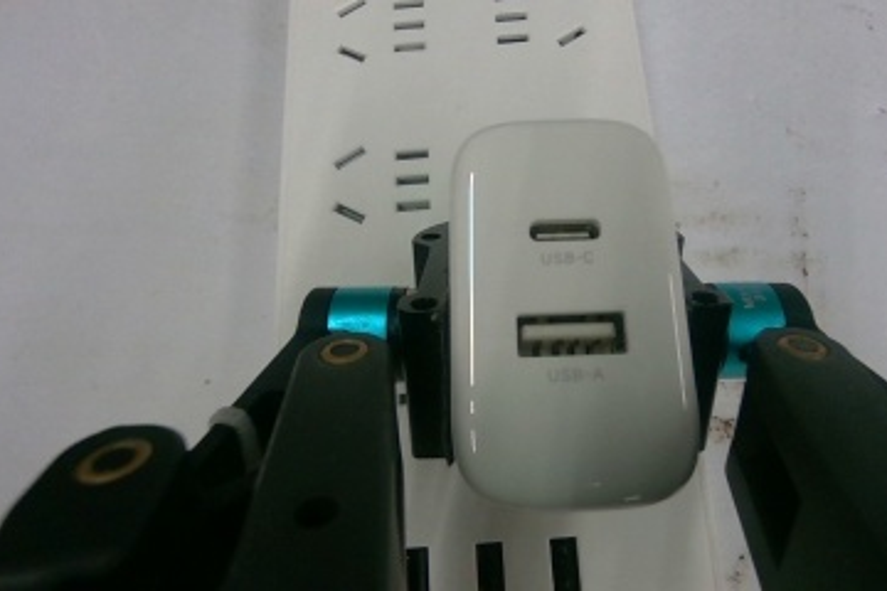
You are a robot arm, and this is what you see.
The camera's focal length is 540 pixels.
With x increasing toward the image's left edge, which of the white charger or the power strip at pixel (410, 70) has the smaller x?
1) the white charger
2) the power strip
1)
In a camera frame with z pointing forward, is the z-offset from the power strip to the white charger negative or positive?
1) positive
2) negative
2)
Would a block dropped immediately to the image-left of the white charger crowd the space between the white charger and the power strip?
1) yes
2) no
1)
Ranked by vertical place in the image, with rank 1 nearest the top edge, which of the power strip or the white charger has the higher-numbered rank?
1) the white charger
2) the power strip
1)
In standard image coordinates, where y grows downward, which of the power strip or the white charger has the larger y value?
1) the power strip
2) the white charger
2)
